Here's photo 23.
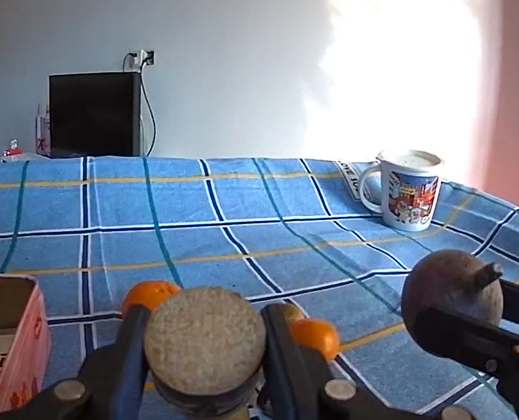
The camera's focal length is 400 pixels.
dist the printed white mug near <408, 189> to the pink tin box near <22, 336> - 46.6 cm.
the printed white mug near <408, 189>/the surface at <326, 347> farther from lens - The printed white mug near <408, 189>.
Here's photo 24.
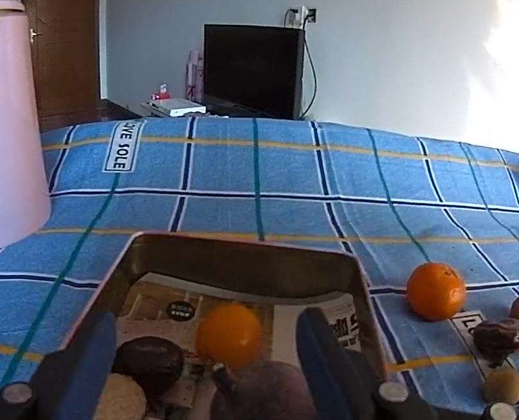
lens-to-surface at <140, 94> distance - 339.6 cm.
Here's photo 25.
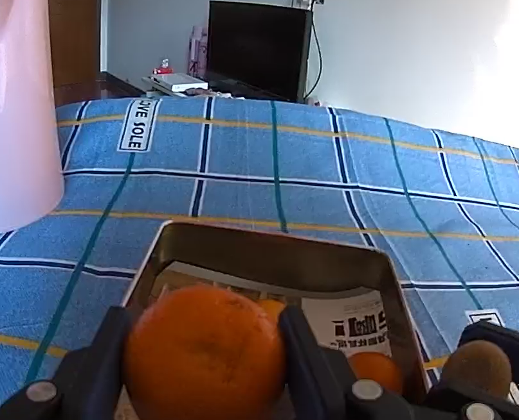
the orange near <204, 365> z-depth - 8.8 cm.
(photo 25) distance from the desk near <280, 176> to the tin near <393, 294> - 21.9 cm.
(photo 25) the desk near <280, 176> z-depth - 41.7 cm.
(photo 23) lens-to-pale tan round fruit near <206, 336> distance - 10.2 cm.
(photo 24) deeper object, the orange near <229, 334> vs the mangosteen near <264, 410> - The orange.
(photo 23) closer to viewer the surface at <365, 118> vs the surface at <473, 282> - The surface at <473, 282>.
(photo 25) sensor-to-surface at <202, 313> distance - 9.7 cm.
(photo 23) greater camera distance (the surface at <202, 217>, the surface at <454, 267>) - The surface at <202, 217>.
